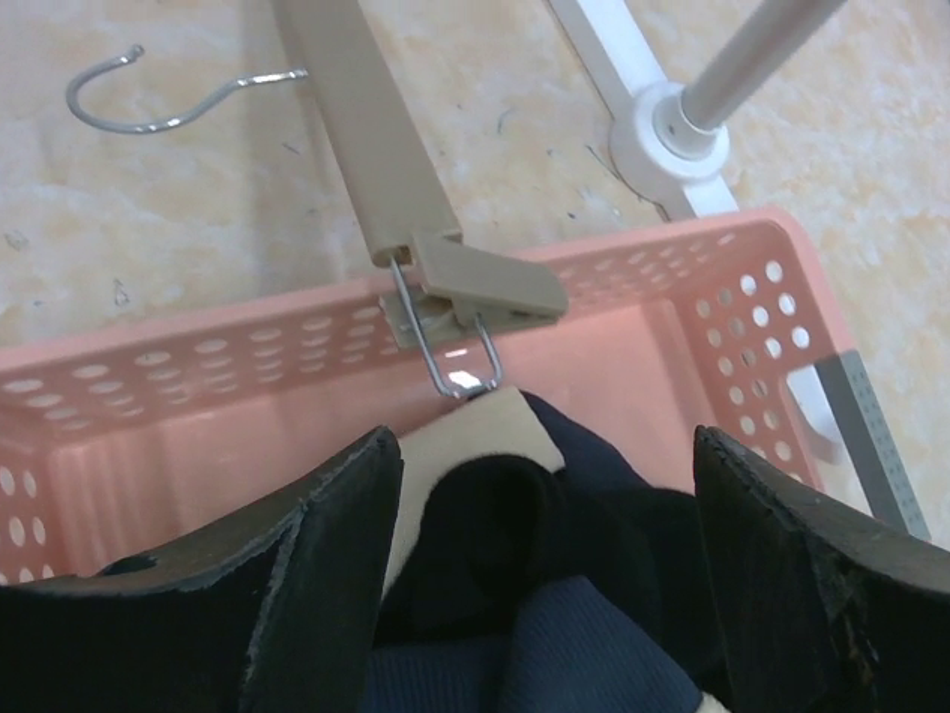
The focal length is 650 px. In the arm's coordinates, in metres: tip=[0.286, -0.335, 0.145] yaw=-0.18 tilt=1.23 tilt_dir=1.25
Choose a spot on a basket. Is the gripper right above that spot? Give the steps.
Basket: at (92, 442)
Going straight down, the gripper lands at: (507, 465)
Gap right in the image ≈ -0.121 m
Gap up in the image ≈ 0.016 m
Image right, in the arm's axes = (cos(yaw), sin(yaw)) = (cos(-0.18), sin(-0.18)) = (0.984, -0.179)
Image up, in the arm's axes = (-sin(yaw), cos(yaw)) = (0.179, 0.984)
Move = gap right × image right + gap up × image up = -0.121 × (0.984, -0.179) + 0.016 × (0.179, 0.984) = (-0.116, 0.037) m
Goal = tip + move = (0.286, -0.335) + (-0.116, 0.037) = (0.170, -0.298) m
Length of the move = √((-0.116)² + 0.037²) = 0.122 m
Lined up (within 0.02 m)? 0.122 ≥ 0.02, so no
